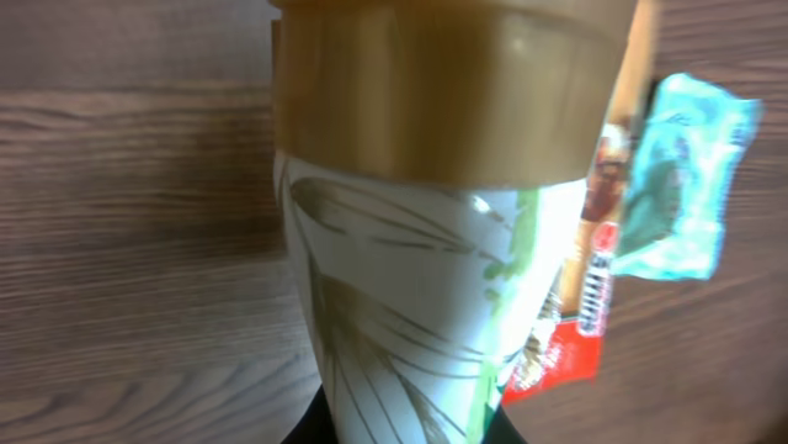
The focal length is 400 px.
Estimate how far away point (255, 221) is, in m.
0.224
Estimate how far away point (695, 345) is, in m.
0.331
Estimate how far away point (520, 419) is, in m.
0.311
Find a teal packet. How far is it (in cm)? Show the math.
Position in the image: (702, 125)
Edges: (655, 279), (712, 84)
Size in the image = sqrt((712 - 655)^2 + (279 - 84)^2) = 203 px
Physical size: about 12.7 cm
Distance from the camera = focal length * physical size / size in the image = 400 * 12.7 / 203 = 25.0 cm
